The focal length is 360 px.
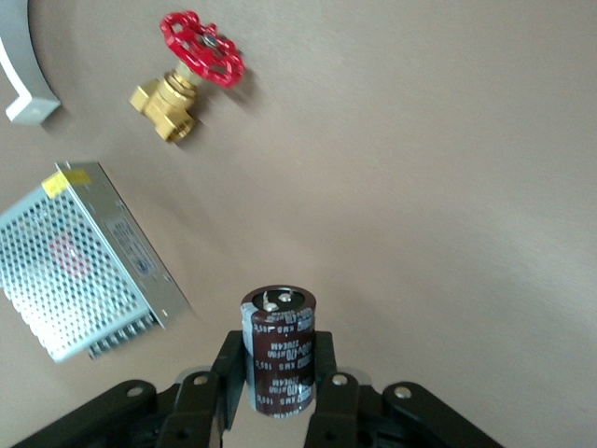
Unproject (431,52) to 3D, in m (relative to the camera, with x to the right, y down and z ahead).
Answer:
(0.079, -0.107, 0.219)

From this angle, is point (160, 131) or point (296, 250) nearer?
point (160, 131)

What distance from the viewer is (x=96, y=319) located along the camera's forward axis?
0.853 feet

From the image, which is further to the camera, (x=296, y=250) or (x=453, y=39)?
(x=296, y=250)

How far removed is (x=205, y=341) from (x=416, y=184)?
20.0 cm

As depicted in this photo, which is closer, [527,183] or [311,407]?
[527,183]

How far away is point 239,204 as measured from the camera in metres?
0.259

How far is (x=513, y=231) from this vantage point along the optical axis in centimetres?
23.4

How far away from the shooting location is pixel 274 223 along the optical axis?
0.845 feet

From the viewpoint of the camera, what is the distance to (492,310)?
24.8 centimetres

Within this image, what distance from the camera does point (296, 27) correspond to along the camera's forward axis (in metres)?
0.228

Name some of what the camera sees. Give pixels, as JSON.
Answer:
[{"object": "red-handled brass valve", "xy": [191, 80]}, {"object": "metal mesh box", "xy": [83, 261]}]

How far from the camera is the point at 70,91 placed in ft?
0.853

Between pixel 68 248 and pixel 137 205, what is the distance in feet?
0.178

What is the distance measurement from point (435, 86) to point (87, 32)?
0.237 m

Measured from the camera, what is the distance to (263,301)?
14.9 cm

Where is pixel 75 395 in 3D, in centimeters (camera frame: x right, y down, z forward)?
(-20.4, 15.1, 32.3)
